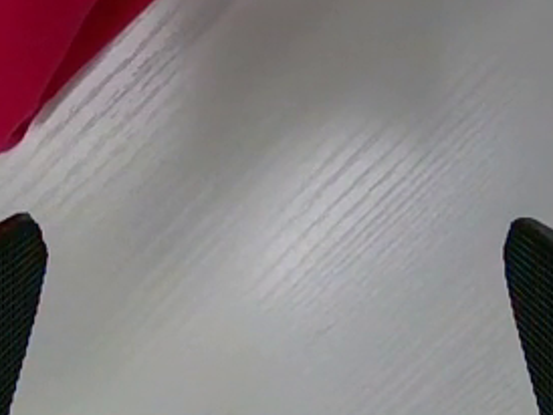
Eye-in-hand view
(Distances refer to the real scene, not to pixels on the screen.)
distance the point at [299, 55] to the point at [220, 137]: 3.4 cm
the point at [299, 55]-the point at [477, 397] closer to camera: the point at [299, 55]
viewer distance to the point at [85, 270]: 25.3 cm
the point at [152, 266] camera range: 25.2 cm
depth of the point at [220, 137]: 23.5 cm
